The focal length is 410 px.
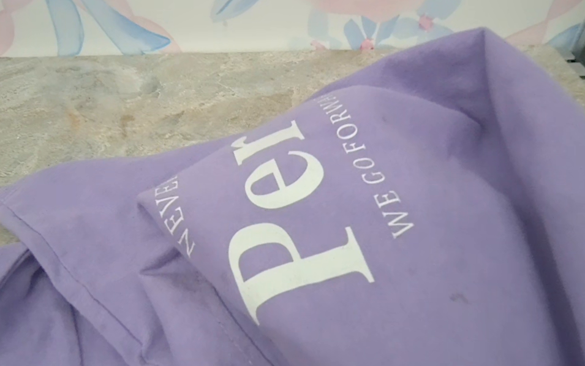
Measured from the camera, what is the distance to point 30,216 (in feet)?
0.72

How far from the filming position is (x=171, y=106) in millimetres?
339

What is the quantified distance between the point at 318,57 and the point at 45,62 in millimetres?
255

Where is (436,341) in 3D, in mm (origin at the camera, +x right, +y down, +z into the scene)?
(45, 47, 125)

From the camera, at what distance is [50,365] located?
0.18 metres

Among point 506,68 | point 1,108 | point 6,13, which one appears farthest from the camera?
point 6,13

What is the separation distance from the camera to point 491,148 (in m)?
0.21

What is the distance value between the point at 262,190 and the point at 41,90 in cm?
28.8

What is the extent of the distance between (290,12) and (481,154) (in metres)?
0.27

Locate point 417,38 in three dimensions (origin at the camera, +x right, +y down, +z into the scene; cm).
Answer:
(12.3, -13.1, 43.5)

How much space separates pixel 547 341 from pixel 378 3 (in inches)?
13.64

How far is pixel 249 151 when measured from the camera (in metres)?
0.19

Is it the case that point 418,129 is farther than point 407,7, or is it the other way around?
point 407,7

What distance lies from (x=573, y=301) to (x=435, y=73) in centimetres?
12.9

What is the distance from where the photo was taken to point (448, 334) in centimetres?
12.8

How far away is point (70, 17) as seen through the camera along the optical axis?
1.380 ft

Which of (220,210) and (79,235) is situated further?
(79,235)

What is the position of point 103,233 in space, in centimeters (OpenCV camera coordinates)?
(-10.0, 2.6, 21.4)

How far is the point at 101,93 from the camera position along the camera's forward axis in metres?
0.35

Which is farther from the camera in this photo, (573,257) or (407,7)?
(407,7)

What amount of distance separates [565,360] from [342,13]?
1.165 feet

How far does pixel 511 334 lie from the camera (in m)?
0.14

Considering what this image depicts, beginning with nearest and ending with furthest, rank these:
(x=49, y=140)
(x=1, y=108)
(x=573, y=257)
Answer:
(x=573, y=257), (x=49, y=140), (x=1, y=108)
